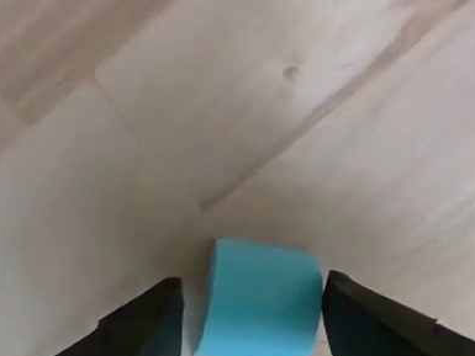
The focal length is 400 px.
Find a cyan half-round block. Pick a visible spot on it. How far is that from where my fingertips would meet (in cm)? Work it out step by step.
Where the fingertips would meet: at (255, 292), depth ≈ 10.9 cm
Cyan half-round block: at (264, 276), depth ≈ 9.9 cm
Ahead = object depth - fingertip depth = 9.9 - 10.9 = -1.0 cm
Right of the fingertips ≈ 0.1 cm
Down from the fingertips ≈ -0.6 cm
Distance = √(ahead² + right² + down²) = √((-1.0)² + 0.1² + (-0.6)²) = 1.2 cm
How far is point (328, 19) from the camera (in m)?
0.11
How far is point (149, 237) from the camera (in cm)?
11.4
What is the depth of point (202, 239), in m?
0.12
